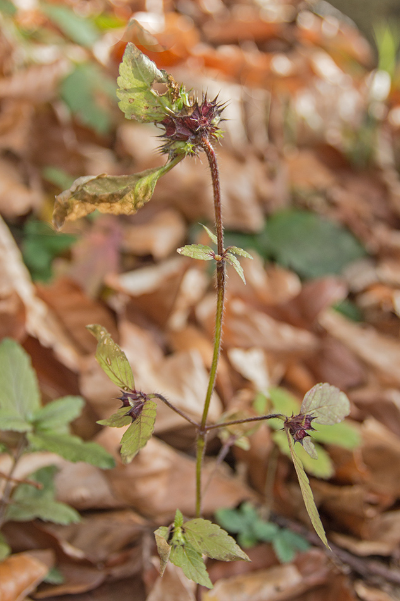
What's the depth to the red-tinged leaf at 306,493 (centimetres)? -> From where the picture was taken, the red-tinged leaf at 306,493 is about 19.7 centimeters away.
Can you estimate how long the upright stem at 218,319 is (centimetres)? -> Tip to tip, the upright stem at 218,319 measures about 11.7 centimeters.
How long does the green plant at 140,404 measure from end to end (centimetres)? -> The length of the green plant at 140,404 is about 15.8 centimeters.
